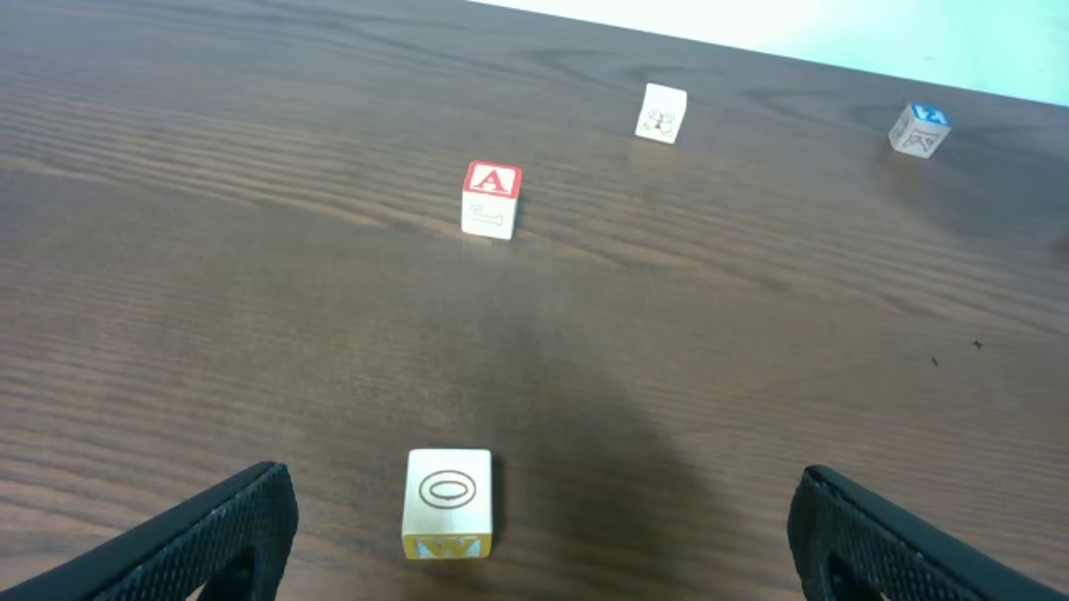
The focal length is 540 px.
how wide the pale block near (662, 111) is? Answer in a sentence.
The pale block near (662, 111) has a width of 2.9 centimeters.

the depth at the pale block near (662, 111)? Answer in a sentence.
In this image, the depth of the pale block near (662, 111) is roughly 39.4 centimeters.

